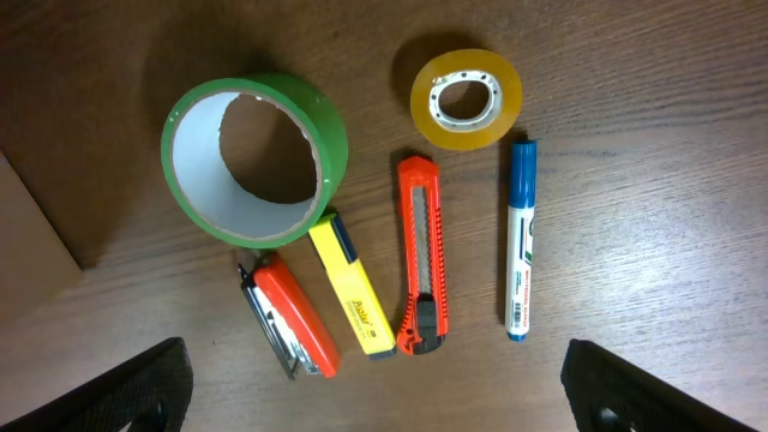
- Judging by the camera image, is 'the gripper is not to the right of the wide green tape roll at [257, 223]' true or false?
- False
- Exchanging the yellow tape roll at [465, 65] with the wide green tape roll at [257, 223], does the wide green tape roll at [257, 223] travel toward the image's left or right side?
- Right
